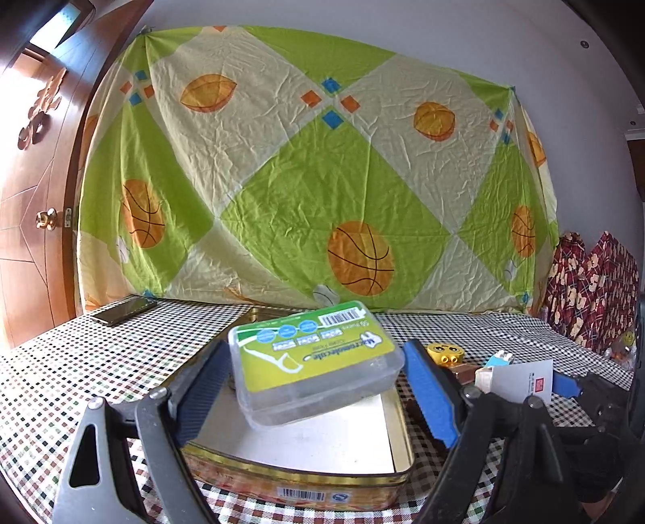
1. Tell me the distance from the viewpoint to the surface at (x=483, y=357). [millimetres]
346mm.
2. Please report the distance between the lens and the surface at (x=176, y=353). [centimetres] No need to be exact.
30cm.
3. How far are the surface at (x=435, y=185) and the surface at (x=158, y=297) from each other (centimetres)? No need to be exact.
72cm.
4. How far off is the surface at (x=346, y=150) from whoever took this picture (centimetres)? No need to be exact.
48cm.
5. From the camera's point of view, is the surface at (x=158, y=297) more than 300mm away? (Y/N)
Y.
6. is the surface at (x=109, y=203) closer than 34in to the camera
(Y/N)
Y.
